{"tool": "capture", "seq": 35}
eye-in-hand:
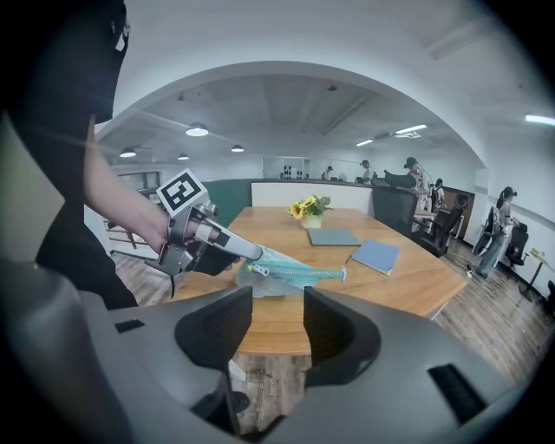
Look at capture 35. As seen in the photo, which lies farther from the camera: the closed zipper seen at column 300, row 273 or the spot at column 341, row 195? The spot at column 341, row 195 is more distant.
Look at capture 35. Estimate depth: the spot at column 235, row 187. 1.045 metres or so.
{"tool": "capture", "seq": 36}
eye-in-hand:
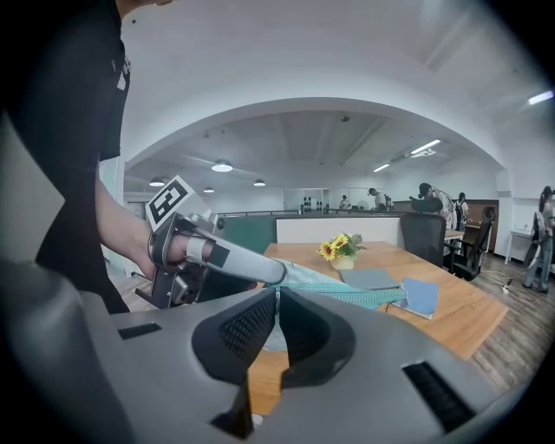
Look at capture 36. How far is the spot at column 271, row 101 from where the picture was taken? The camera is 1.078 metres from the spot at column 271, row 101.
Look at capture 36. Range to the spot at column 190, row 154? Close to 3.284 metres.
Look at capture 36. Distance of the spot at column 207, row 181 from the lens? 4.829 metres from the camera.
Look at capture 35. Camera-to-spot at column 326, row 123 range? Around 3.541 metres.
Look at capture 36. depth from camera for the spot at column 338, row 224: 1.000 metres or so.
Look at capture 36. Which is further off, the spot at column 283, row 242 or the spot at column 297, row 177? I think the spot at column 297, row 177.
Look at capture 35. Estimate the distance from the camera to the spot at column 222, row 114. Roughly 2.880 metres from the viewpoint.
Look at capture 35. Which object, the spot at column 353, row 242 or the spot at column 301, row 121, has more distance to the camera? I'd go with the spot at column 301, row 121.
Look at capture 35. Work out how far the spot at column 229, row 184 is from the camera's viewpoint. It's roughly 1.033 metres from the lens.
